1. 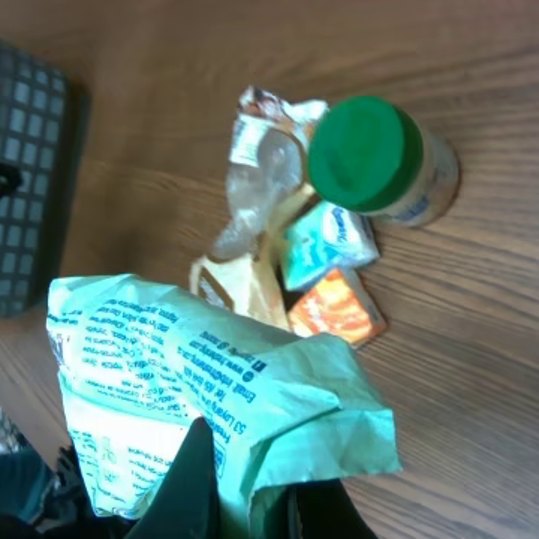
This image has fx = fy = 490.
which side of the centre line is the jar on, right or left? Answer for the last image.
right

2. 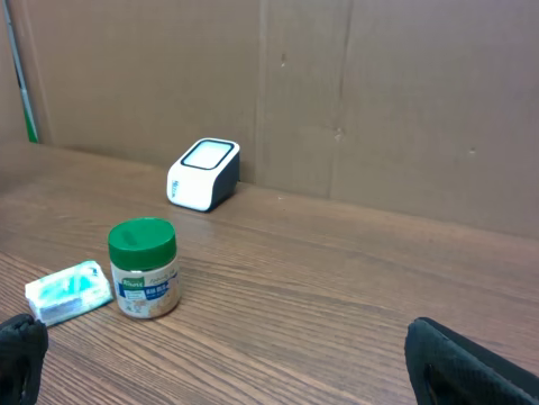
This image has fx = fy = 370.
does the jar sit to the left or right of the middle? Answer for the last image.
left

